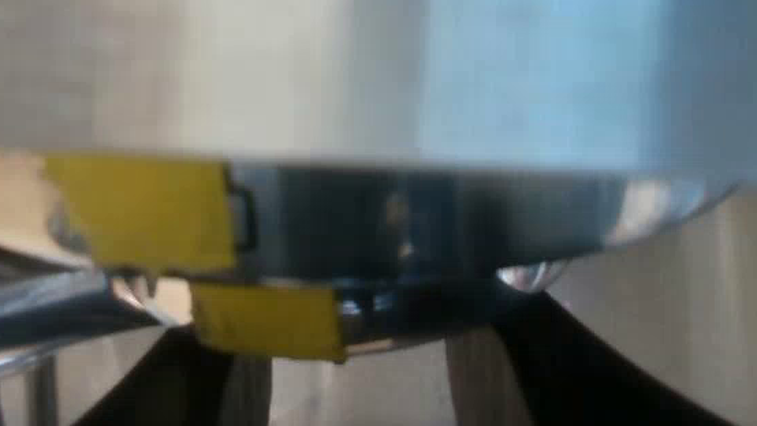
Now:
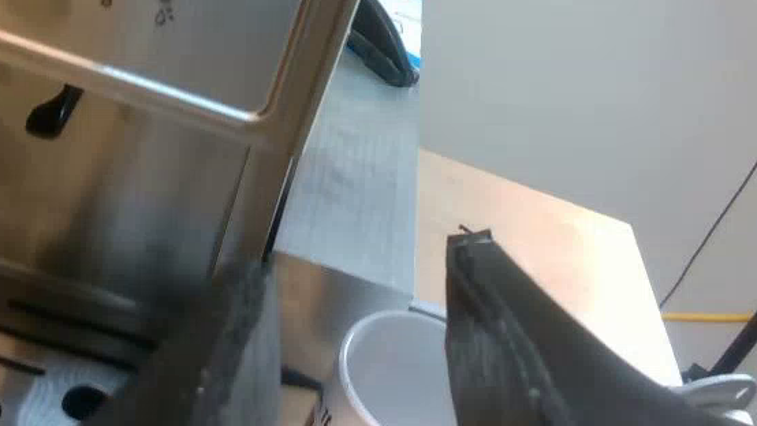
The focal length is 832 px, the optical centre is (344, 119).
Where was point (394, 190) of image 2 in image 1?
out of view
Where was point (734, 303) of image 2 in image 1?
out of view
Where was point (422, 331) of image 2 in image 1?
out of view
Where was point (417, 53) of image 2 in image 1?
out of view
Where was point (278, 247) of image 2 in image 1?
out of view
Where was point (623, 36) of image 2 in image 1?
out of view
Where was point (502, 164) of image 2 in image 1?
out of view
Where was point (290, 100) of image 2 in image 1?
out of view
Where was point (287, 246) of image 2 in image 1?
out of view
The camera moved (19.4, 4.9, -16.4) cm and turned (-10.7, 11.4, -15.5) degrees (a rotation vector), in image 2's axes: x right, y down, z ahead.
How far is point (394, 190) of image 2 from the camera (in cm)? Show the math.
In image 1: out of view, so can't triangulate
Depth by eye ~ 49.9 cm
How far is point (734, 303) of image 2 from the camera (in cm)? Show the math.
In image 1: out of view, so can't triangulate
Depth by eye ~ 113.2 cm
